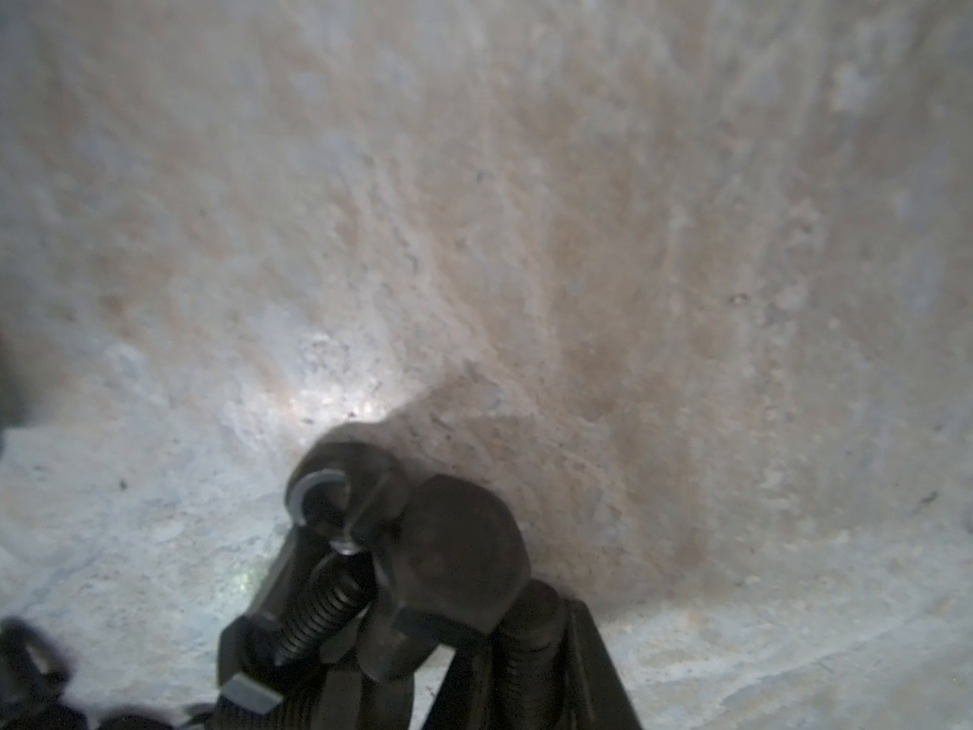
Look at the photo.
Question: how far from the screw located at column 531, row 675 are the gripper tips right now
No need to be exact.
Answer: 2 cm

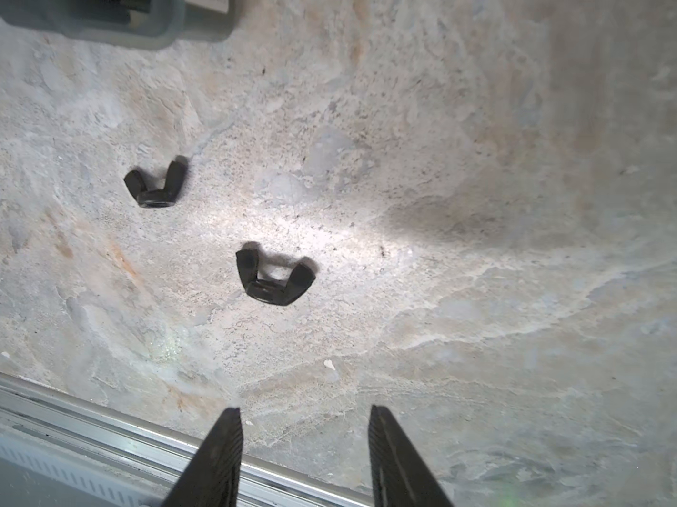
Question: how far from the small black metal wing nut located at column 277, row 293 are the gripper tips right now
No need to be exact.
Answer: 7 cm

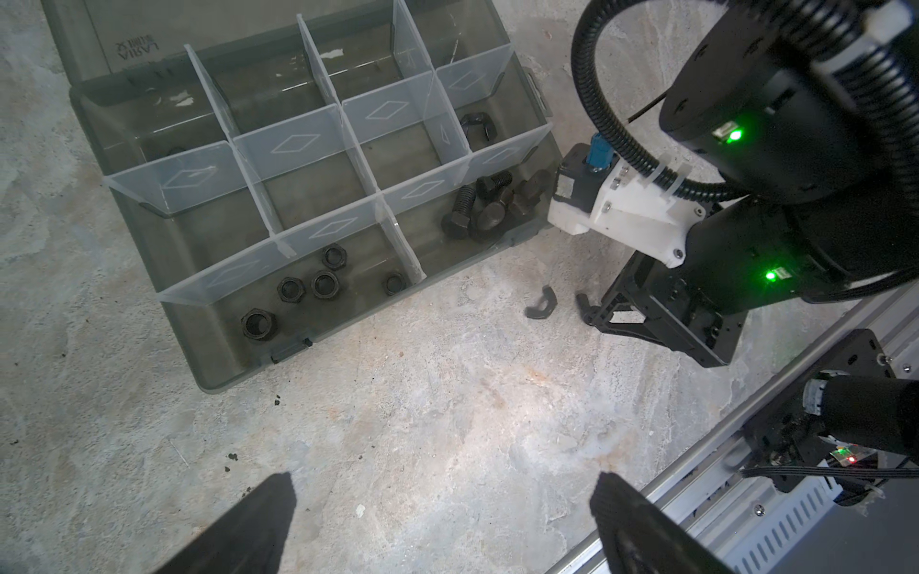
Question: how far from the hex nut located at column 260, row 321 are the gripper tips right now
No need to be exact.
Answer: 21 cm

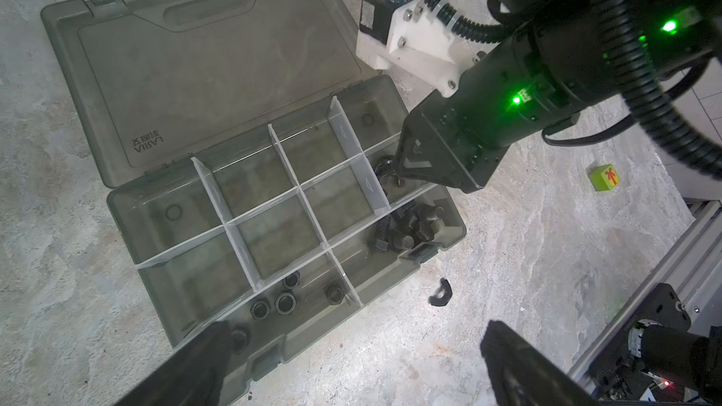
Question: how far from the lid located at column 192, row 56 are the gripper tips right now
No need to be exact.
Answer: 34 cm

